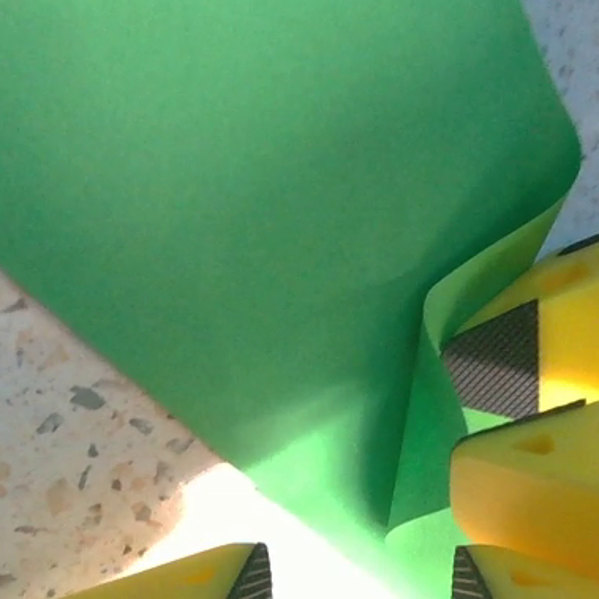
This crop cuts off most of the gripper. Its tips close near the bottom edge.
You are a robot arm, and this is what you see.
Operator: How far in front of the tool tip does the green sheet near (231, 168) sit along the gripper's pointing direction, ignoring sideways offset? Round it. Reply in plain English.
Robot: For the fingertips to be even with the green sheet near (231, 168), the arm must advance 3 centimeters.
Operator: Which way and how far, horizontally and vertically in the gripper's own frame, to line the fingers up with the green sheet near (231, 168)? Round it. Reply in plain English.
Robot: To center the green sheet near (231, 168) on the tool axis, the gripper moves 2 centimeters left and 5 centimeters up.
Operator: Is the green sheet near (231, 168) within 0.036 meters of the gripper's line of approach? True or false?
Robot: False.
